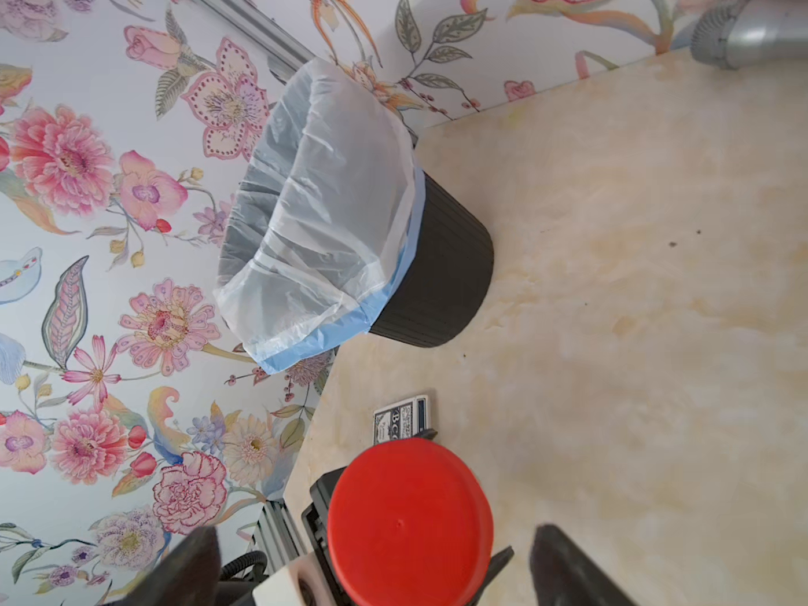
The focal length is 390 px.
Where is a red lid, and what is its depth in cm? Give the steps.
Pixel: (411, 526)
Opposite edges: (329, 553), (490, 510)
Span in pixels = √((490 − 329)² + (553 − 510)²) = 167 px
True span ≈ 6.7 cm
Depth = focal length × true span / span in pixels = 390 × 6.7 / 167 = 15.6 cm
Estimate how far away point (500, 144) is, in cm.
53.7
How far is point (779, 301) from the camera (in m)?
0.264
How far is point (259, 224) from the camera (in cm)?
51.6
